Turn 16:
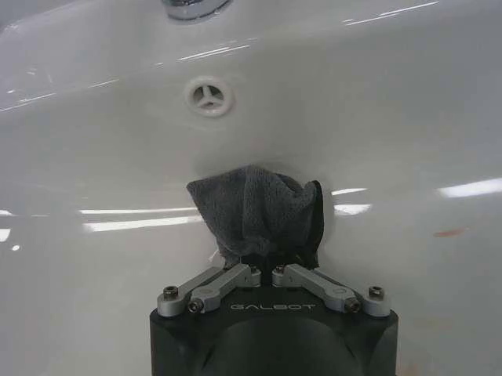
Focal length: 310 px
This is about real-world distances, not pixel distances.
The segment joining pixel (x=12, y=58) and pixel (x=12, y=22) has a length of 26 millimeters.
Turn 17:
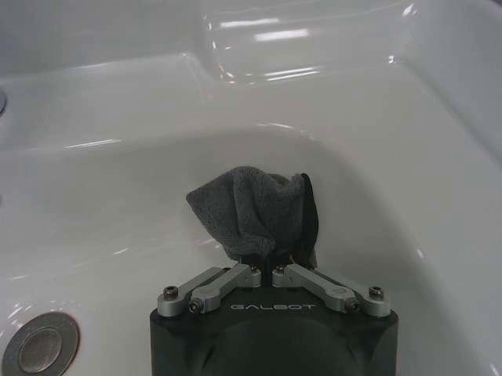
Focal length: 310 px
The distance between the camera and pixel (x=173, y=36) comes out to 240 millimeters.
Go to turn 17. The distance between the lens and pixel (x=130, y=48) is 241 millimeters.
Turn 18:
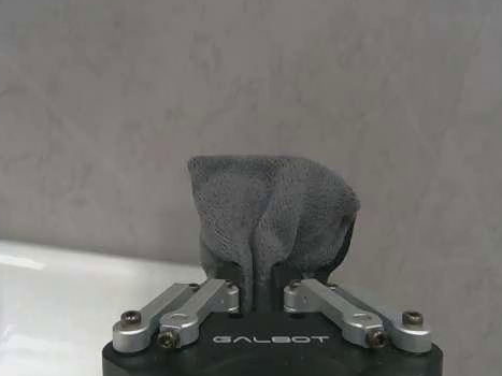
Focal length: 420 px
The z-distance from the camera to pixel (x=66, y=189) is 310 millimeters.
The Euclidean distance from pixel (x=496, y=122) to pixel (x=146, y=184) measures 285 millimeters.
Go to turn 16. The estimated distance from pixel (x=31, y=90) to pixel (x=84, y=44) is 50 millimeters.
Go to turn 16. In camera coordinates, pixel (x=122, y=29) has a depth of 195 millimeters.
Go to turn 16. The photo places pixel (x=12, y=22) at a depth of 212 millimeters.
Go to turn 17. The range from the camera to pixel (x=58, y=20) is 220 millimeters.
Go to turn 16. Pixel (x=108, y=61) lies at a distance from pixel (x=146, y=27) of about 33 millimeters.
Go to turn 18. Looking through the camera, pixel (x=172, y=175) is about 317 millimeters away.
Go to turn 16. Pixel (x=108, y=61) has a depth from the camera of 195 millimeters.
